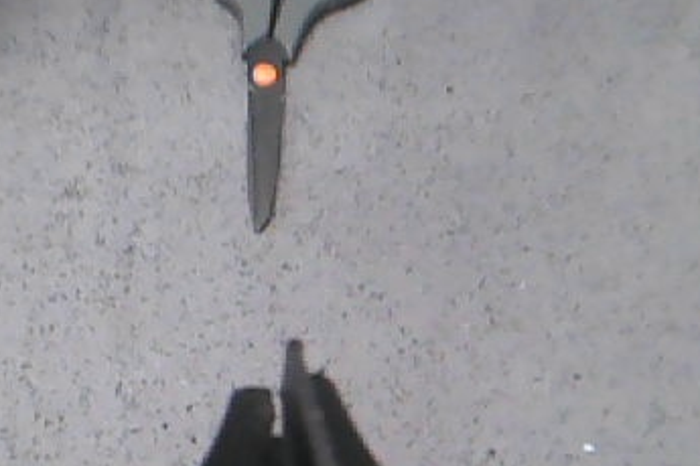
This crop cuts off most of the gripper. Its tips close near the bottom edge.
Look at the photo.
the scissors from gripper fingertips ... 0.35 m
